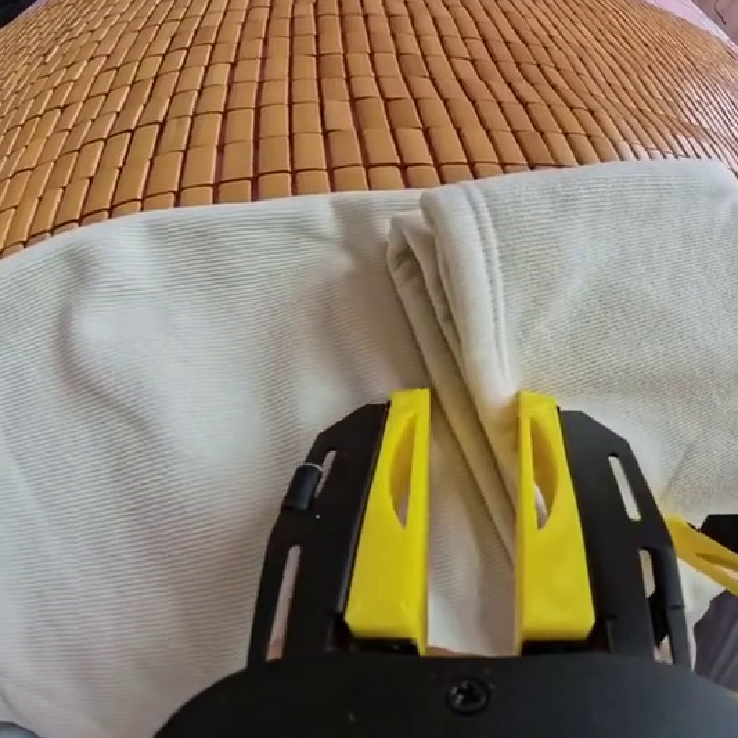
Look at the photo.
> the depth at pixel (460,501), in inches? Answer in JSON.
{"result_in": 6.2}
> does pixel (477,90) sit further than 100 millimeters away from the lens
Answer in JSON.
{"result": true}
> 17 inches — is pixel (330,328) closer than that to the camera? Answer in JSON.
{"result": true}
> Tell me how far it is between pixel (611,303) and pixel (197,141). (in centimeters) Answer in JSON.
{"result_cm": 27.8}
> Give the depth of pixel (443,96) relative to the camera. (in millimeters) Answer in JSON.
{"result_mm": 273}
